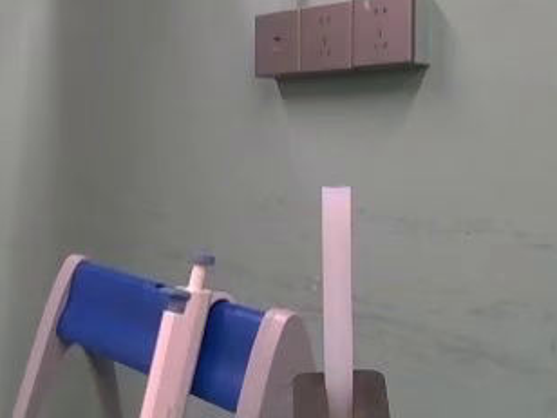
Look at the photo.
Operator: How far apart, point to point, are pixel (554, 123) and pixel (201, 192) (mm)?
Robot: Straight line: 560 mm.
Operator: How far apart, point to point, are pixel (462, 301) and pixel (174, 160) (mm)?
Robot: Straight line: 538 mm.
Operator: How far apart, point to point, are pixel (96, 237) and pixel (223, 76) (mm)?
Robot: Straight line: 435 mm.
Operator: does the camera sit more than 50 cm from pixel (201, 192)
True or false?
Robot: true
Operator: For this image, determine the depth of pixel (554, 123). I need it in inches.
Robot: About 28.1 in.
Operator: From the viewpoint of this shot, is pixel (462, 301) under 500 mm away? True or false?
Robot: false
